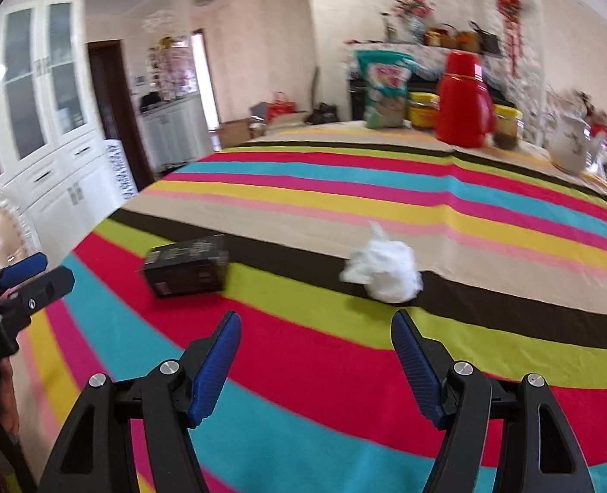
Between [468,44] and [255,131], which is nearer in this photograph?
[468,44]

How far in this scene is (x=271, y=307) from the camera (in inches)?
8.50

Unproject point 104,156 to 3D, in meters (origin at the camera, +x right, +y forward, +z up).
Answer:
(-1.474, 1.473, 0.660)

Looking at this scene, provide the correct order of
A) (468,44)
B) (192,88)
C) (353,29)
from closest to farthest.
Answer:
1. (468,44)
2. (353,29)
3. (192,88)

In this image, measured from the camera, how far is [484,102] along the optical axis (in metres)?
0.43

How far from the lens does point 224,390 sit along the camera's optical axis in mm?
157

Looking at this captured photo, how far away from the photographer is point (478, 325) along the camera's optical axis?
0.17m

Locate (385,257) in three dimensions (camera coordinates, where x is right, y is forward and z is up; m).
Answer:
(0.062, 0.194, -0.008)

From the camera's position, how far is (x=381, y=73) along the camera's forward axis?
0.56 metres

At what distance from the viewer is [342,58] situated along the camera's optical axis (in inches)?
71.30

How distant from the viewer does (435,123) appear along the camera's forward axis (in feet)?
1.90

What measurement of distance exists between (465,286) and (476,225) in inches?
4.14

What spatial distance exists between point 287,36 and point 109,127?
2.62 metres

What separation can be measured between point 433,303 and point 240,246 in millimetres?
207

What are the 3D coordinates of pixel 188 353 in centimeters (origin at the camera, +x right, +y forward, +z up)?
(-4.1, 8.2, -3.7)

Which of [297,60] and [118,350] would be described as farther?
[297,60]

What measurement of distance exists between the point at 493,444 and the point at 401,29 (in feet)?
8.88

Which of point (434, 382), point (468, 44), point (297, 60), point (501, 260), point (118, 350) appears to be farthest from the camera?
point (297, 60)

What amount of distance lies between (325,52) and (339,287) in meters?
2.58

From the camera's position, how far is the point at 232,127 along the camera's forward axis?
3587 mm

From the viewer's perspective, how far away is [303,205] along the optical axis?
350 millimetres

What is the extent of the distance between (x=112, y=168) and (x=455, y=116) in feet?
7.02

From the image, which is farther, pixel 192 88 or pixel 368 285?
pixel 192 88
